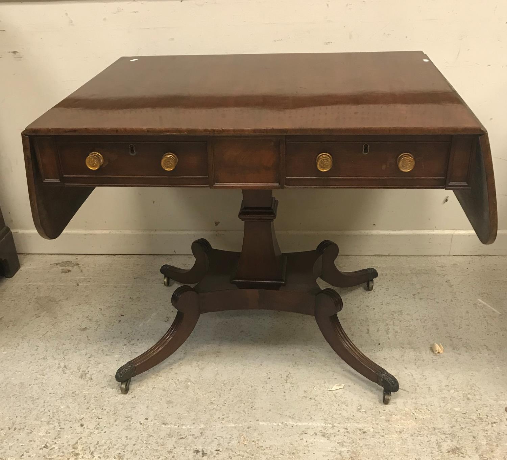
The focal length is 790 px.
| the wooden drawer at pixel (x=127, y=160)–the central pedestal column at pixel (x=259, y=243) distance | 1.5 feet. |
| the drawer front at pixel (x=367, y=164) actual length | 1.1 feet. |
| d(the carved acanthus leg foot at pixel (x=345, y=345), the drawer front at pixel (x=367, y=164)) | 1.7 feet. |
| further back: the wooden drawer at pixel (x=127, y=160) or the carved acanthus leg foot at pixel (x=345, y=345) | The carved acanthus leg foot. |
